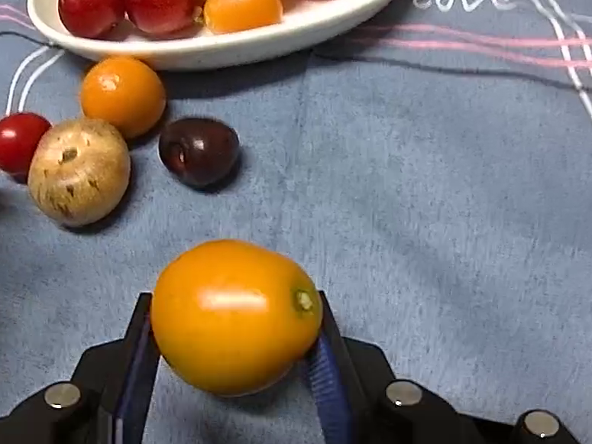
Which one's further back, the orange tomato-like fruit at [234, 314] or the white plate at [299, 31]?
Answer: white plate
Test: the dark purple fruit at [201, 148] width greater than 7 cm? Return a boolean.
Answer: False
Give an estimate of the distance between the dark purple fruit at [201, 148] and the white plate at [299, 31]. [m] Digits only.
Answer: 0.070
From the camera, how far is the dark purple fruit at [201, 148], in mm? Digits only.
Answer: 177
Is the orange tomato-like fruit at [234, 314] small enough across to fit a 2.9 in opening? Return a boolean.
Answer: True
